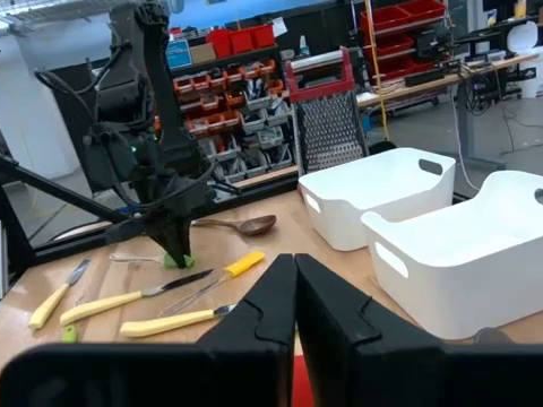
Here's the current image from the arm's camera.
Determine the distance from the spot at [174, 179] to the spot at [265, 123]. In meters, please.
Looks like 1.939 m.
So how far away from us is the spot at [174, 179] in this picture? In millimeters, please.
Roughly 519 mm from the viewpoint.
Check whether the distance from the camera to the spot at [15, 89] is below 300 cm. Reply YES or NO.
NO
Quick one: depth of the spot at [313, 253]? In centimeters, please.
Estimated at 52.3 cm.
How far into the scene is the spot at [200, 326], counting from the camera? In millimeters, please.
It's roughly 417 mm from the lens.
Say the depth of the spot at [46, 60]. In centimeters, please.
Somewhere near 442.3 cm.
